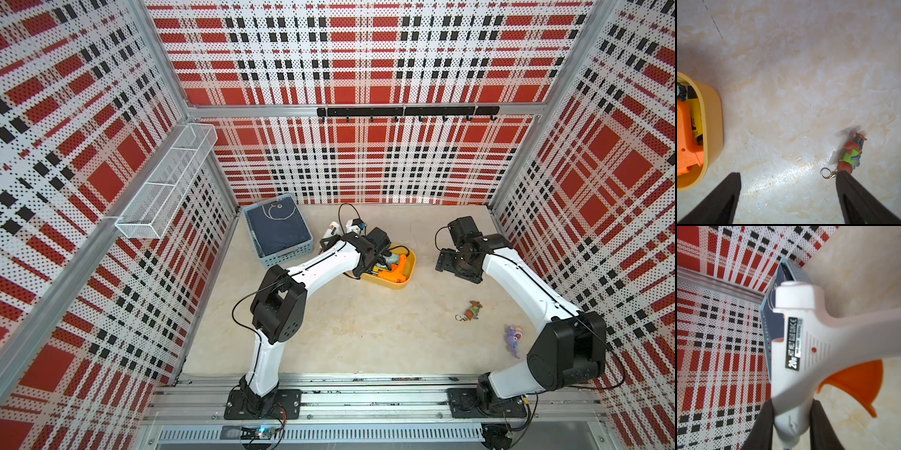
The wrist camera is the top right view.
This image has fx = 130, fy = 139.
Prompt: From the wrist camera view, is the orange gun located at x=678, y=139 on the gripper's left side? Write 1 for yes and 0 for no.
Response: 1

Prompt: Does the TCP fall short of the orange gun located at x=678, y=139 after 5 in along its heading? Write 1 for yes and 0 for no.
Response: 0

